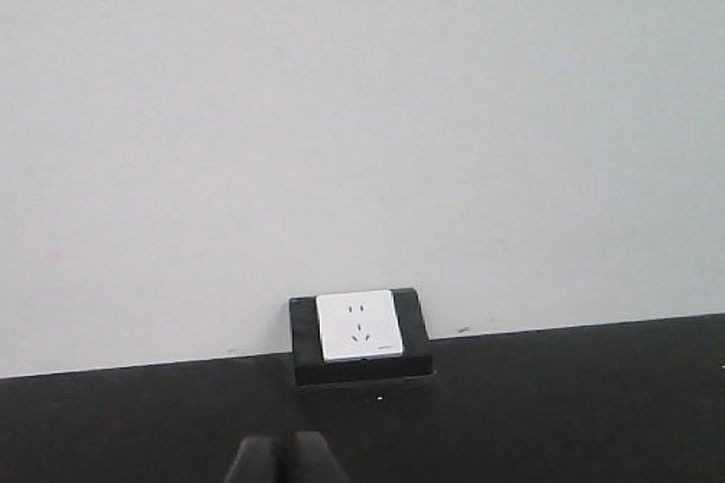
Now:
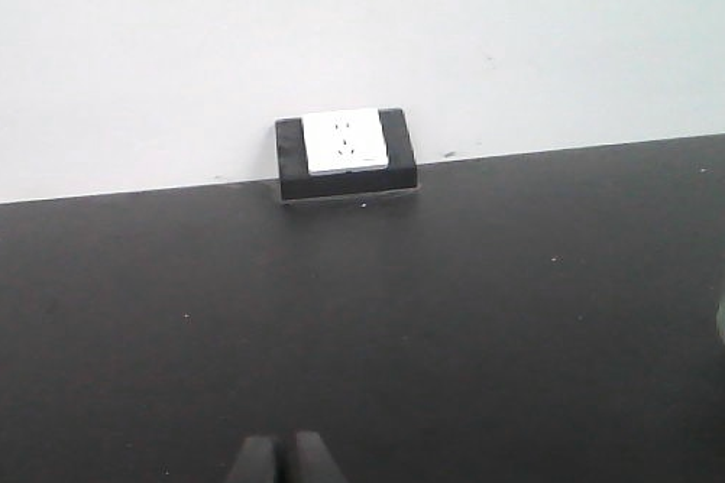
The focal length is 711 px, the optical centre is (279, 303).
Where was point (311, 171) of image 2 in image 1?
[326, 358]
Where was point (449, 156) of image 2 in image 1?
[463, 332]
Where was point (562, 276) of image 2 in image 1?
out of view
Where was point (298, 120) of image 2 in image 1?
[312, 300]
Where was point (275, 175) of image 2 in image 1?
[288, 350]
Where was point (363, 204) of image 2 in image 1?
[380, 397]
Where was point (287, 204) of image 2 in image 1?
[301, 391]
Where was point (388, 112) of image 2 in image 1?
[402, 292]
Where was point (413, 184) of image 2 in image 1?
[428, 371]
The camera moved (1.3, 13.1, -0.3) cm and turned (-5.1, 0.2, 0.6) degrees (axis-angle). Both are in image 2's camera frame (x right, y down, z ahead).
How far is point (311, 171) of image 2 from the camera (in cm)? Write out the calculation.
In image 1: (326, 358)
Lens distortion: small
Without the rotation = (326, 358) rotated by (5.1, -0.2, -0.6) degrees = (324, 294)
Parallax in y = 294 - 171 = 123 px
Pixels from centre = 294 - 303 = -9 px
Depth = (focal length · move down - pixels from centre · move ahead) / parallax = (711 · 13.1 - (-9) · (-0.3)) / 123 = (9314.1 - 2.7) / 123 = 9311.4 / 123 = 75.7 cm
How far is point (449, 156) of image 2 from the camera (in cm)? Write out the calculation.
In image 1: (463, 332)
Lens distortion: small
Without the rotation = (463, 332) rotated by (5.1, -0.2, -0.6) degrees = (460, 267)
Parallax in y = 267 - 156 = 111 px
Pixels from centre = 267 - 303 = -36 px
Depth = (focal length · move down - pixels from centre · move ahead) / parallax = (711 · 13.1 - (-36) · (-0.3)) / 111 = (9314.1 - 10.8) / 111 = 9303.3 / 111 = 83.8 cm
